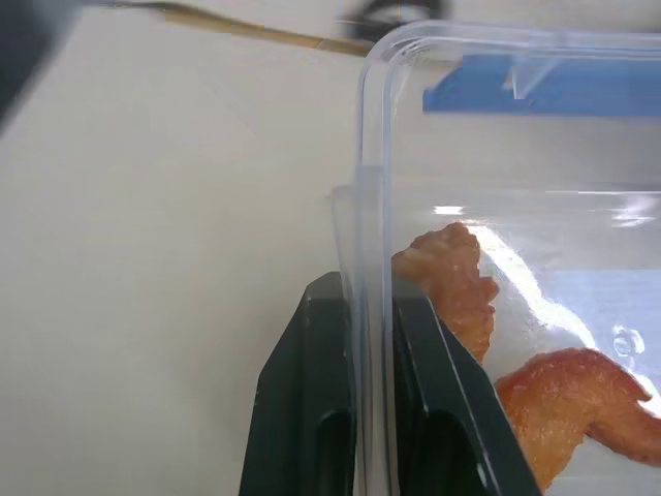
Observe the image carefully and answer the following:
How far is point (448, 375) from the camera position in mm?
62

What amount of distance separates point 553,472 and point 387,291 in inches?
3.13

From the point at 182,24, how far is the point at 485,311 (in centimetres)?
28.4

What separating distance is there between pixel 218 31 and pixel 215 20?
12 mm

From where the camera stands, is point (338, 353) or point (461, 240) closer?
point (338, 353)

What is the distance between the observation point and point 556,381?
0.112 meters

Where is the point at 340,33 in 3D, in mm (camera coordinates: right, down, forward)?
(7, -147, 276)

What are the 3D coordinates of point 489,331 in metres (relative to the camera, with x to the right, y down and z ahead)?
(0.044, 0.023, 0.113)

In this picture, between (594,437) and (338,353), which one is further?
(594,437)

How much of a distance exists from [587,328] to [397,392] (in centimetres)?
10.6

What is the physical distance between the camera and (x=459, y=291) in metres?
0.110

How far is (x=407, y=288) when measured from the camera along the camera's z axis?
78mm

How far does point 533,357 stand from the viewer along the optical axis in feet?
0.398

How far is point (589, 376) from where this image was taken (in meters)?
0.113

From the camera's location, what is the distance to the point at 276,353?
6.7 cm

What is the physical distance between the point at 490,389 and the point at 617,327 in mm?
108

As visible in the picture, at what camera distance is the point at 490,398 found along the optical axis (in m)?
0.061

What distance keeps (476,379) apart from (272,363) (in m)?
0.032

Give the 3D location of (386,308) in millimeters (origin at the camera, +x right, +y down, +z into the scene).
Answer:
(10, 11, 75)

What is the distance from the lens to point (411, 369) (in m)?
0.063
